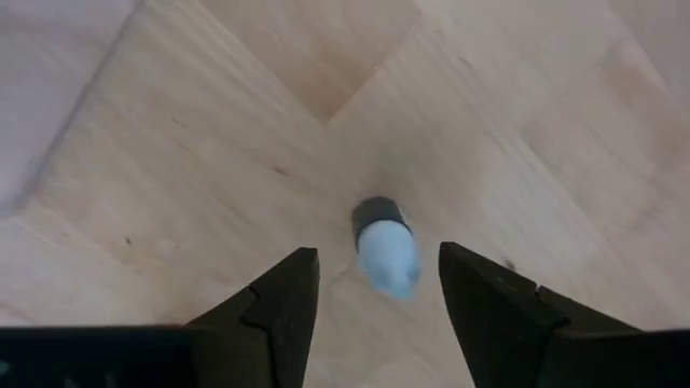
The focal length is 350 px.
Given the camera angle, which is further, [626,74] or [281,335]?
[626,74]

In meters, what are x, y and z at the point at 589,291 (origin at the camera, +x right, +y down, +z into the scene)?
(0.103, 0.041, 0.147)

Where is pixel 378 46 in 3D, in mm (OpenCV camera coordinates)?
(11, -50, 116)

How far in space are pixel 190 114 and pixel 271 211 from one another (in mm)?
44

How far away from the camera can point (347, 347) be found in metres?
0.150

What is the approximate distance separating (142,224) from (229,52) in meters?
0.072

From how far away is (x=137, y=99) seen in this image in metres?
0.118

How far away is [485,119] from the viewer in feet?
0.409

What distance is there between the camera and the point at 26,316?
14.0 cm

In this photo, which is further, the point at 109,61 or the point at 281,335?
the point at 109,61

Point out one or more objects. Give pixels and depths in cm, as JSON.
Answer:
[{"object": "white cap", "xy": [385, 255], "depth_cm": 11.6}]

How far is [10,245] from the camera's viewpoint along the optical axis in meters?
0.132

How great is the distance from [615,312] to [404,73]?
137mm

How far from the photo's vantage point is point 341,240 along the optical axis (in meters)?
0.136

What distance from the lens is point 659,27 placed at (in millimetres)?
117

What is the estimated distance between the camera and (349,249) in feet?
0.450

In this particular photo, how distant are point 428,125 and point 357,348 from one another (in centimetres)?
9.8

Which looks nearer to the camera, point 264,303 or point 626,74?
point 264,303
